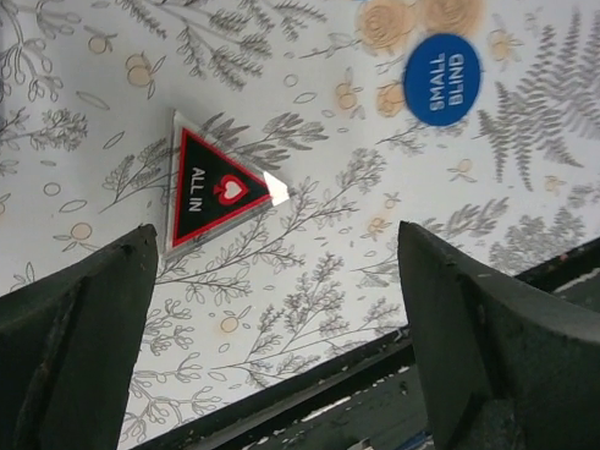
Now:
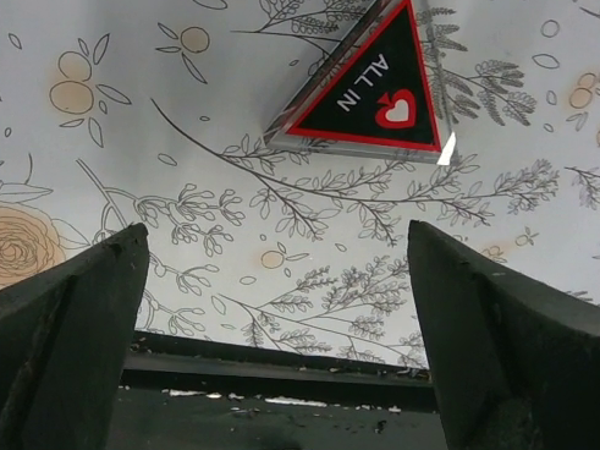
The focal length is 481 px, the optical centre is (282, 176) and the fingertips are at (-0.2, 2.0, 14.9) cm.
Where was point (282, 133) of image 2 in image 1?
[171, 248]
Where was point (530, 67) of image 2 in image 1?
[298, 107]
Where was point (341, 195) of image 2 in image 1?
[241, 256]
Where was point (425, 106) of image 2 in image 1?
[246, 175]
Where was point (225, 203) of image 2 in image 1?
[171, 310]
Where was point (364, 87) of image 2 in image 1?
[199, 191]
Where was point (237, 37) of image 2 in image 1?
[105, 213]
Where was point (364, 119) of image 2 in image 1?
[214, 208]
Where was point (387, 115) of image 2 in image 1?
[226, 196]
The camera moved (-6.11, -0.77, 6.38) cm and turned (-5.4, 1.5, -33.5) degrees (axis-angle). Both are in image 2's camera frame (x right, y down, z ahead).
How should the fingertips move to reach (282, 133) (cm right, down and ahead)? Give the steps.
Same point in image 1: (171, 248)
Lens distortion: small
Without the rotation = (171, 248) rotated by (5.4, -1.5, 33.5) degrees = (150, 128)
Shift in x = 150 − 282 = -132 px
Pixels from centre = 150 − 282 = -132 px
Depth = (focal length × move right − pixels from centre × move ahead) ÷ shift = (481 × (-6.11) − (-132) × 6.38) ÷ (-132) = (-2938.91 − (-842.16)) ÷ (-132) = -2096.75 ÷ (-132) = 15.9 cm
Right of the camera = (x − centre x) × depth ÷ focal length = (282 − 282) × 15.9 ÷ 481 = 0.0 cm
Down from the camera = (y − centre y) × depth ÷ focal length = (133 − 176) × 15.9 ÷ 481 = -1.4 cm
From the fingertips = (right, down, depth) − fingertips = (0.0, -1.4, 15.9) − (-0.2, 2.0, 14.9) = (0.2, -3.4, 1.0) cm
If I closed now, would that point be between the fingertips? no
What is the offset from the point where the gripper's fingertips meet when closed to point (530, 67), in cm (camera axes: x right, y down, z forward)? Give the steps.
Same point in image 1: (298, 107)
Lens distortion: small
Without the rotation = (298, 107) rotated by (5.4, -1.5, 33.5) degrees = (335, 80)
Shift in x = 335 − 530 = -195 px
Pixels from centre = 335 − 282 = 53 px
Depth = (focal length × move right − pixels from centre × move ahead) ÷ shift = (481 × (-6.11) − 53 × 6.38) ÷ (-195) = (-2938.91 − 338.14) ÷ (-195) = -3277.05 ÷ (-195) = 16.8 cm
Right of the camera = (x − centre x) × depth ÷ focal length = (530 − 282) × 16.8 ÷ 481 = 8.7 cm
Down from the camera = (y − centre y) × depth ÷ focal length = (67 − 176) × 16.8 ÷ 481 = -3.8 cm
From the fingertips = (right, down, depth) − fingertips = (8.7, -3.8, 16.8) − (-0.2, 2.0, 14.9) = (8.9, -5.8, 1.9) cm
If I closed now, would that point be between the fingertips? no
